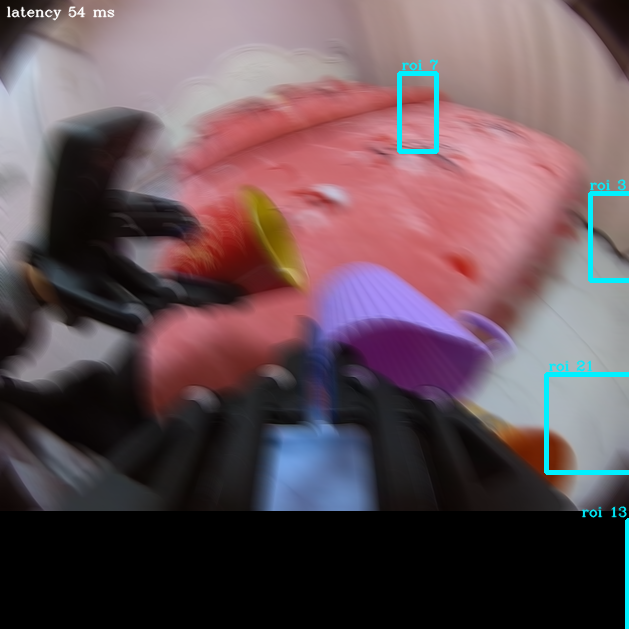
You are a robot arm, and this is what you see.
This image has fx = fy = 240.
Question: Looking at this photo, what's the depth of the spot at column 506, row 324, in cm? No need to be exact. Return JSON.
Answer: {"answer_cm": 46}

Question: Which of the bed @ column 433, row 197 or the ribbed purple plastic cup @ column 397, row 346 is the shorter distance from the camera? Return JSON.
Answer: {"answer": "ribbed purple plastic cup"}

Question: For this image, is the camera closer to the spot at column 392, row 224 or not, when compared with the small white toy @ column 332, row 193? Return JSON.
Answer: {"answer": true}

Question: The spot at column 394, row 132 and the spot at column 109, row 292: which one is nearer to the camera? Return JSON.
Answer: {"answer": "spot at column 109, row 292"}

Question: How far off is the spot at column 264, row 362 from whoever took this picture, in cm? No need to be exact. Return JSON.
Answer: {"answer_cm": 26}

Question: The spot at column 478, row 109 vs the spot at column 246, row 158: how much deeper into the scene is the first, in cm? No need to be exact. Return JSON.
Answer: {"answer_cm": 23}

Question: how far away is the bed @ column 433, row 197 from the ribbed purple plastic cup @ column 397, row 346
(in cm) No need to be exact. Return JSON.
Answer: {"answer_cm": 39}

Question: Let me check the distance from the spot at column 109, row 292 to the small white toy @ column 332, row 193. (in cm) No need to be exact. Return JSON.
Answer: {"answer_cm": 46}

